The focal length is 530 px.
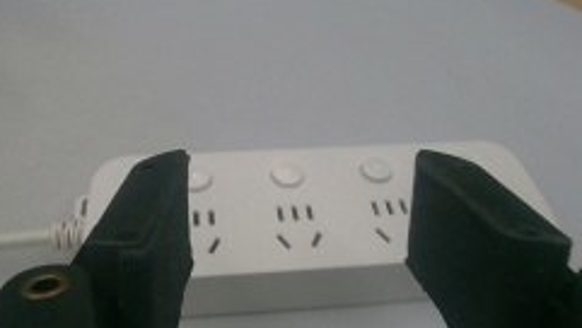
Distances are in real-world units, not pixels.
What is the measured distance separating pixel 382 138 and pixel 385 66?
7.7cm

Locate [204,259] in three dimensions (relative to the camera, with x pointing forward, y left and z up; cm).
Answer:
(20.6, 3.5, -3.8)

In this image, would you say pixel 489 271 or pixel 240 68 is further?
pixel 240 68

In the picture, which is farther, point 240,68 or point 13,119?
point 240,68

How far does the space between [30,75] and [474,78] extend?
11.70 inches

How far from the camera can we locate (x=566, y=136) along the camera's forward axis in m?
0.34

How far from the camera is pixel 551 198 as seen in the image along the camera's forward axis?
30.2cm

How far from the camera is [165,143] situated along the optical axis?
0.963ft

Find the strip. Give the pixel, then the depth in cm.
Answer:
(312,223), 22.6 cm

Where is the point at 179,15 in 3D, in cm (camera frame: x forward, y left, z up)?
(39.0, 8.5, 11.2)

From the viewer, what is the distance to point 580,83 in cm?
38.5

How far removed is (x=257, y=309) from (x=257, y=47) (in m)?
0.21

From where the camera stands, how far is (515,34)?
0.42m

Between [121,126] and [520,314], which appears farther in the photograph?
[121,126]

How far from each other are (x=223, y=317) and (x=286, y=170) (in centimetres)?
7.1

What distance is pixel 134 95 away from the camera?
0.32 m

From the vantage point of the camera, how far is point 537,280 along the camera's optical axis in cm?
7.4

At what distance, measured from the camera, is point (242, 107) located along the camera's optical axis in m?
0.32
